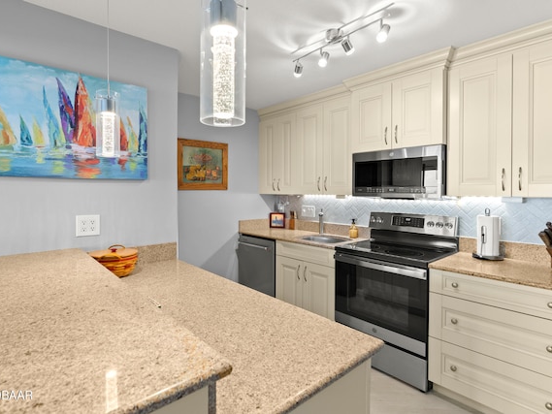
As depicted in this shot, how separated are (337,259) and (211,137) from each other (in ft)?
6.54

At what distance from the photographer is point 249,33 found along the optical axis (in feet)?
6.54

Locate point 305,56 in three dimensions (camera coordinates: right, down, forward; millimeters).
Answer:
(218, -1149, 2319)

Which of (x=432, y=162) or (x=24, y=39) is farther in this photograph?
(x=432, y=162)

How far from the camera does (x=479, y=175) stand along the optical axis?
2.22 meters

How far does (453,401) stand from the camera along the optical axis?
2117 mm

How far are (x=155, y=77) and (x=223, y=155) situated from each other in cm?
160

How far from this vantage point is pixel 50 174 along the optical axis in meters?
1.65

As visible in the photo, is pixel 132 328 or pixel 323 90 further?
pixel 323 90

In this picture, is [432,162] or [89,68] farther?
[432,162]

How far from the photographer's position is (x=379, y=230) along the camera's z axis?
3.07 metres

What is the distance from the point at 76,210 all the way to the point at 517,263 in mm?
2935

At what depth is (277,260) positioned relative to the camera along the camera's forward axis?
3284 mm

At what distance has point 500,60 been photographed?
6.94 feet

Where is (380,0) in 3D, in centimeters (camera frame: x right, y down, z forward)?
(57, -112, 166)

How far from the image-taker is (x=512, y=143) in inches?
82.2

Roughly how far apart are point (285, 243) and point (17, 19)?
2.61 metres

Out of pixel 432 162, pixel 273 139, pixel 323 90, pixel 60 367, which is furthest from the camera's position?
pixel 273 139

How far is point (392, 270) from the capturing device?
233 centimetres

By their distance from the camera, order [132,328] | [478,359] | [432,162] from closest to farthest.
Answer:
[132,328] < [478,359] < [432,162]

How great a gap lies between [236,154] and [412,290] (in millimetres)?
2487

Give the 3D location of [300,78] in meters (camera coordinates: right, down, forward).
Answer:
(0.22, -1.20, 2.83)

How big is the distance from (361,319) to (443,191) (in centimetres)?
122
